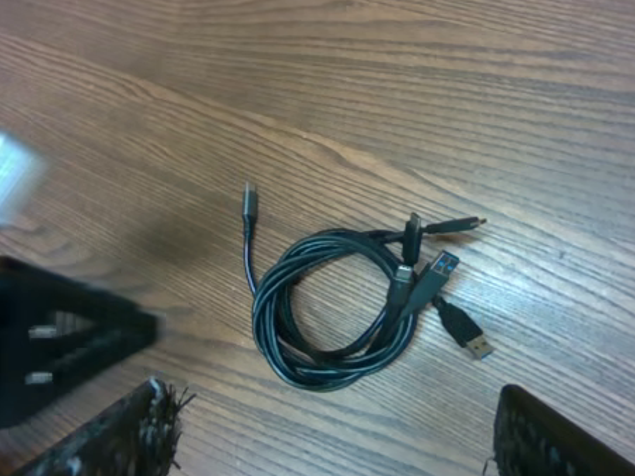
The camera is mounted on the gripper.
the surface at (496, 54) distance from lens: 13.0 in
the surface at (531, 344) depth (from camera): 11.2 in
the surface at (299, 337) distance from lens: 13.0 in
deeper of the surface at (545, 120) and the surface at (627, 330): The surface at (545, 120)
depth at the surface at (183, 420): 13.8 in
